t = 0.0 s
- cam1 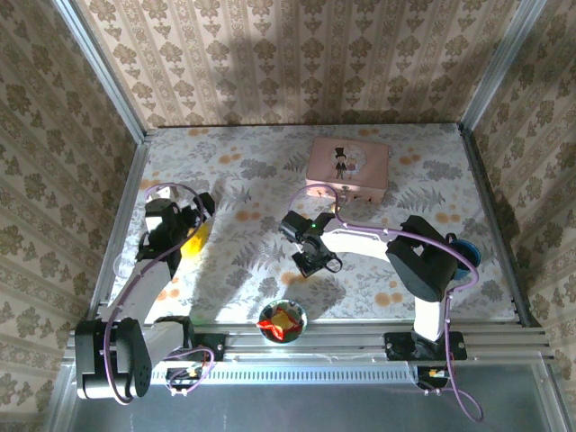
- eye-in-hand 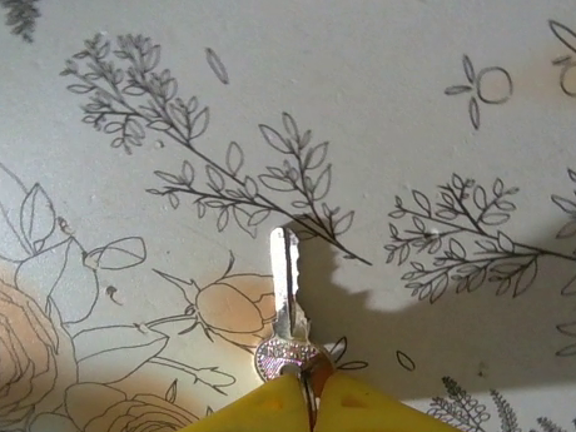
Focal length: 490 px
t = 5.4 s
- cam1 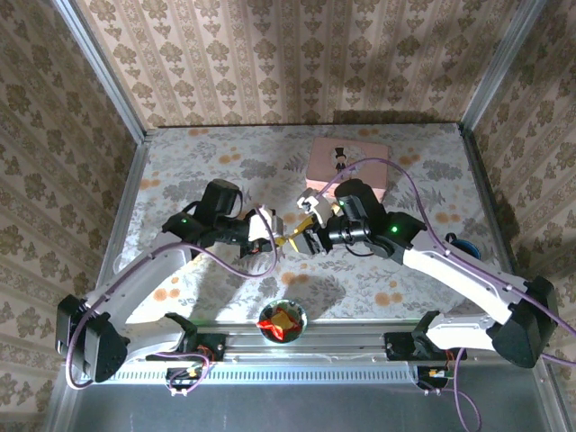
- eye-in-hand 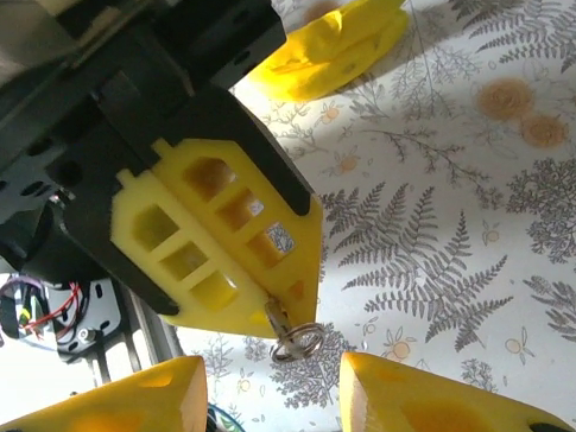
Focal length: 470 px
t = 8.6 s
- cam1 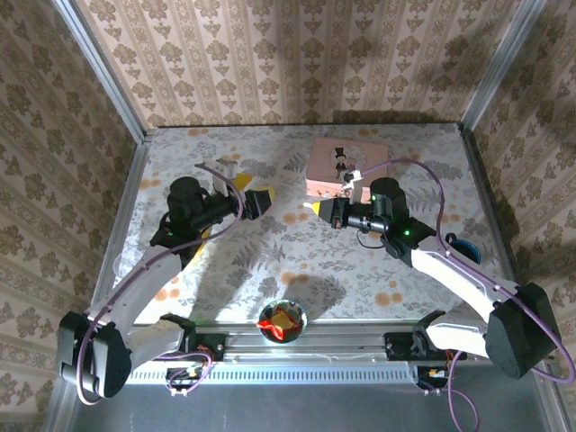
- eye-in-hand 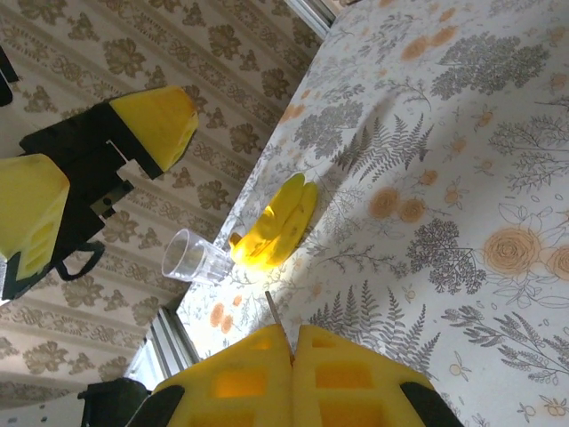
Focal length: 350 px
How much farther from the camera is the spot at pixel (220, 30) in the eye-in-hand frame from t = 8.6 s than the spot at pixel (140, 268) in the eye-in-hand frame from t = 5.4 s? 57.6cm
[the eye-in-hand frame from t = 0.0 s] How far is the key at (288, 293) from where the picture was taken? 9.0cm
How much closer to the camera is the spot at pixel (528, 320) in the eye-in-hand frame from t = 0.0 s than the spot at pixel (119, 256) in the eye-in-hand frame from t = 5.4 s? 2.4cm
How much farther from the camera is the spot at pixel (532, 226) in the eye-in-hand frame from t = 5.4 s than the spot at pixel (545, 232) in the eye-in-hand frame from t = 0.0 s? 23.4cm
